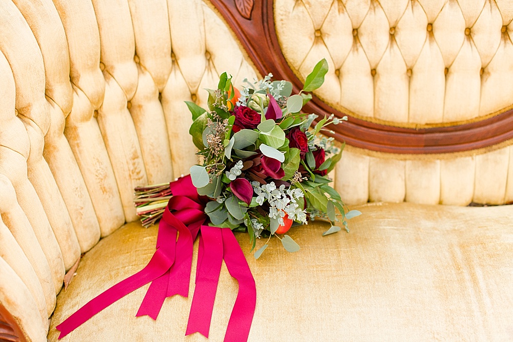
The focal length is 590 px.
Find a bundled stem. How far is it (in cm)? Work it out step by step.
Location: (151, 202)
Opposite edges: (142, 225), (161, 183)
Apparent size = sqrt((161 - 142)**2 + (225 - 183)**2) = 46 px
Physical size ~ 9.5 cm
Depth = focal length * physical size / apparent size = 590 * 9.5 / 46 = 121.8 cm
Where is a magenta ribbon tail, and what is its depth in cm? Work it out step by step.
Location: (205, 280)
Opposite edges: (198, 331), (214, 226)
Apparent size = sqrt((214 - 198)**2 + (331 - 226)**2) = 106 px
Physical size ~ 19.1 cm
Depth = focal length * physical size / apparent size = 590 * 19.1 / 106 = 106.3 cm
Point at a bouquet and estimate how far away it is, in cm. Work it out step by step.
Location: (260, 161)
Opposite edges: (137, 205), (347, 118)
Apparent size = sqrt((347 - 137)**2 + (205 - 118)**2) = 227 px
Physical size ~ 42.5 cm
Depth = focal length * physical size / apparent size = 590 * 42.5 / 227 = 110.5 cm
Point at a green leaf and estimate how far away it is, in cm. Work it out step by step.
Location: (198, 131)
Opposite edges: (196, 146), (201, 114)
Apparent size = sqrt((201 - 196)**2 + (146 - 114)**2) = 32 px
Physical size ~ 6.3 cm
Depth = focal length * physical size / apparent size = 590 * 6.3 / 32 = 116.2 cm
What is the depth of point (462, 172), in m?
1.33
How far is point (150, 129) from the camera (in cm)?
123.3
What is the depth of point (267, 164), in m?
1.06
